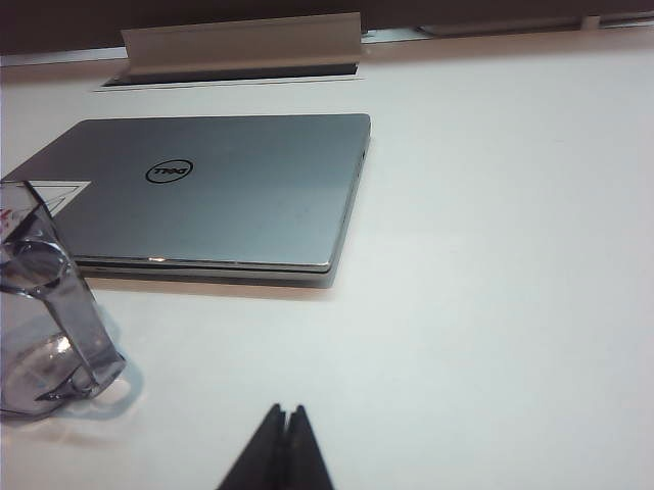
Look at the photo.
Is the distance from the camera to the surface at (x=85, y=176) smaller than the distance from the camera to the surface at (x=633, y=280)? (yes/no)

No

